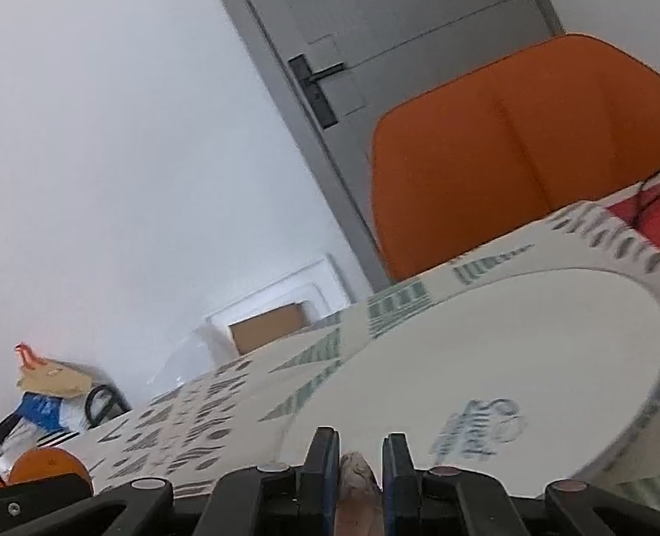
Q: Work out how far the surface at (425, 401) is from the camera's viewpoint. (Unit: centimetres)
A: The surface at (425, 401) appears at a camera distance of 31.7 centimetres.
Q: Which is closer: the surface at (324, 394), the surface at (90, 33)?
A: Between the surface at (90, 33) and the surface at (324, 394), the nearer to the camera turns out to be the surface at (324, 394).
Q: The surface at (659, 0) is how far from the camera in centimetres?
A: The distance between the lens and the surface at (659, 0) is 94.5 centimetres.
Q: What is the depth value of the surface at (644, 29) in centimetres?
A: Along the camera's viewing axis, the surface at (644, 29) is 107.0 centimetres out.
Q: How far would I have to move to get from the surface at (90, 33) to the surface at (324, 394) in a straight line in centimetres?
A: The surface at (324, 394) lies at a distance from the surface at (90, 33) of about 173.6 centimetres.
